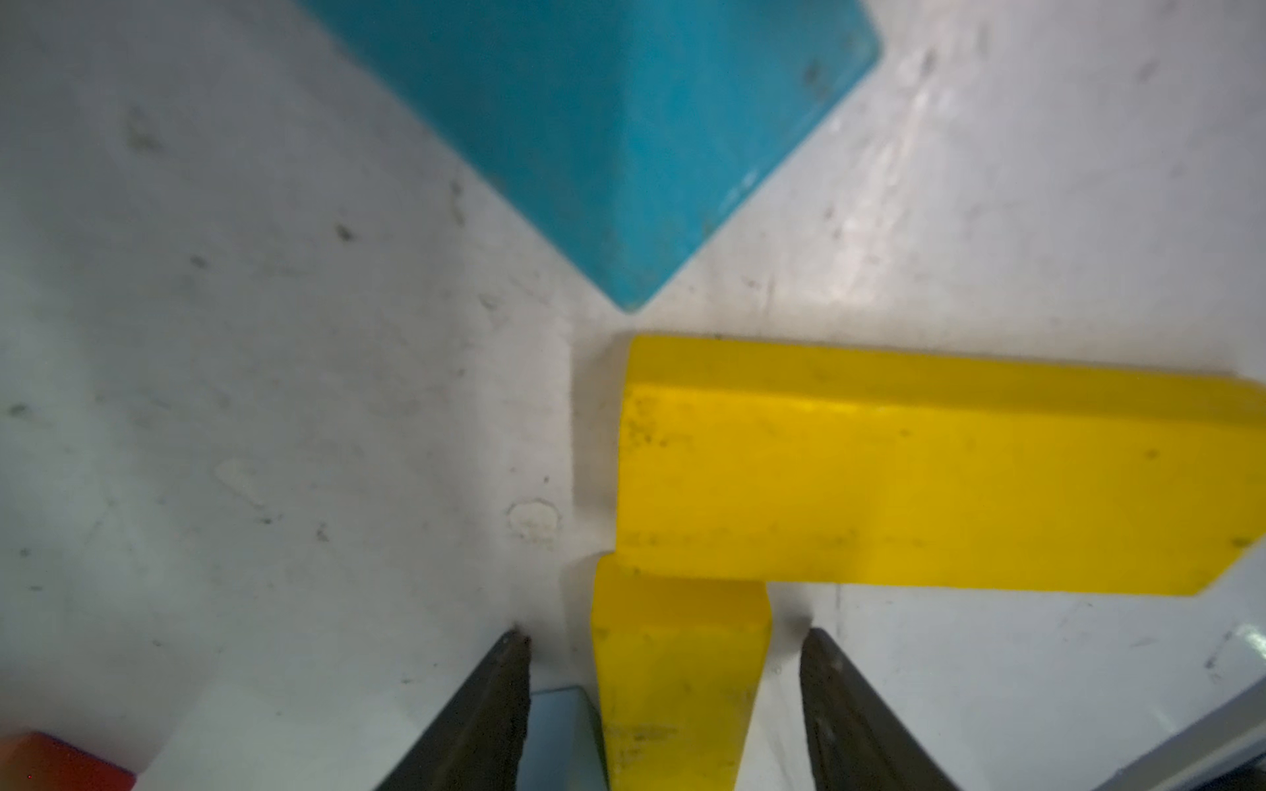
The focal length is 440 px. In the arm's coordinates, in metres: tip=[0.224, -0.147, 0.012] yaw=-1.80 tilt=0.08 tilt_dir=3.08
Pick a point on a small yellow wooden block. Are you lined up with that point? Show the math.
Small yellow wooden block: at (811, 463)
Going straight down, the gripper lands at: (654, 647)
Error right in the picture ≈ 0.018 m
Error up in the picture ≈ 0.060 m
Picture right, in the arm's axes = (cos(yaw), sin(yaw)) = (cos(-1.80), sin(-1.80)) = (-0.227, -0.974)
Picture up, in the arm's axes = (-sin(yaw), cos(yaw)) = (0.974, -0.227)
Move = error right × picture right + error up × picture up = 0.018 × (-0.227, -0.974) + 0.060 × (0.974, -0.227) = (0.054, -0.031) m
New position = tip + move = (0.224, -0.147) + (0.054, -0.031) = (0.278, -0.178) m
Distance to move = √(0.054² + (-0.031)²) = 0.062 m
Lined up (within 0.02 m)? 0.062 ≥ 0.02, so no
